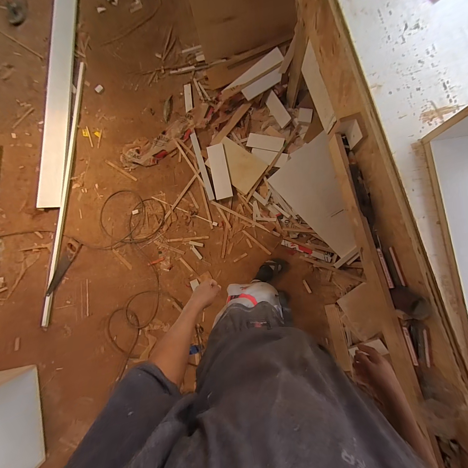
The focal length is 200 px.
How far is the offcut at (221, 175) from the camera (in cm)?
130.8
